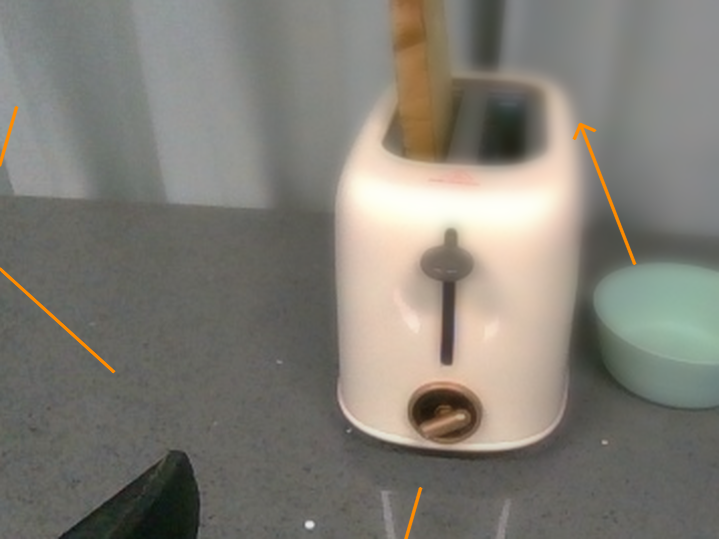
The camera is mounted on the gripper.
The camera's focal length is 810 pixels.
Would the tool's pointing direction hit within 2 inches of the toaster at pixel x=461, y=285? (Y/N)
N
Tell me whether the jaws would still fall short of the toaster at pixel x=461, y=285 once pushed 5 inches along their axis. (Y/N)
Y
